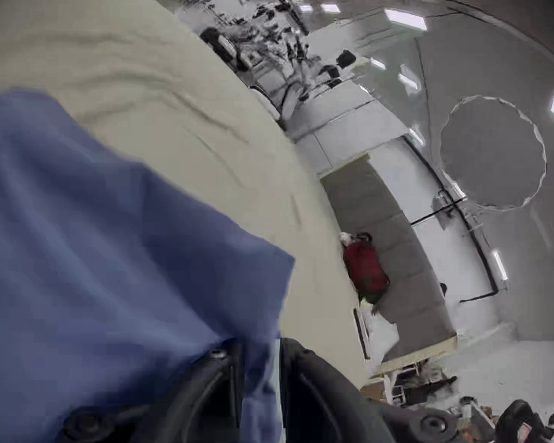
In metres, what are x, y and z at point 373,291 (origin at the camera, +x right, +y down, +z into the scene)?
(0.391, 0.271, 0.779)

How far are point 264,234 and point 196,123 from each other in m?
0.185

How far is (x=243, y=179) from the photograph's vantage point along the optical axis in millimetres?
323

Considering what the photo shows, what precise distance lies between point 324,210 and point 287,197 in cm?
46.4

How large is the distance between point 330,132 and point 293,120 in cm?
97.4

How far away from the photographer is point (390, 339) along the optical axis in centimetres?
70.1

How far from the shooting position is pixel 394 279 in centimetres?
85.6

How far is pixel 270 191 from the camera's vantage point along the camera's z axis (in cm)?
40.8

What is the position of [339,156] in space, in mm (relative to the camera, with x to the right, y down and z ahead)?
(868, -909, 2853)

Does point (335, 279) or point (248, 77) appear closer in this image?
point (335, 279)

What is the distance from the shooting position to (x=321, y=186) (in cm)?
130.4

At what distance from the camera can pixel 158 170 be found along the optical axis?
16.8 cm

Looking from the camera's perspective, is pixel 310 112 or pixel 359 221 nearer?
pixel 359 221

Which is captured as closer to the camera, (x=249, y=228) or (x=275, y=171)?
(x=249, y=228)

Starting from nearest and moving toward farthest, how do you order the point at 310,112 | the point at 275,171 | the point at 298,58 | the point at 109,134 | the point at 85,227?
1. the point at 85,227
2. the point at 109,134
3. the point at 275,171
4. the point at 298,58
5. the point at 310,112

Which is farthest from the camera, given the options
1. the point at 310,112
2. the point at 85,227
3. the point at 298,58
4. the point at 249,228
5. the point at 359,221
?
the point at 310,112

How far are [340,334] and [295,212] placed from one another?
0.963 ft

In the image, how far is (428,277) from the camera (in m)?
0.777

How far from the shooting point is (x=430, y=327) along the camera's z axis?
66.9 centimetres

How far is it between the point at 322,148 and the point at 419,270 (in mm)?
2660

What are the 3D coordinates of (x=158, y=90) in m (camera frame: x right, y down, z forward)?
(-0.148, -0.176, 0.219)

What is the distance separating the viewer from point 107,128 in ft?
0.430

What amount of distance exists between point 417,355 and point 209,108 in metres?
1.071
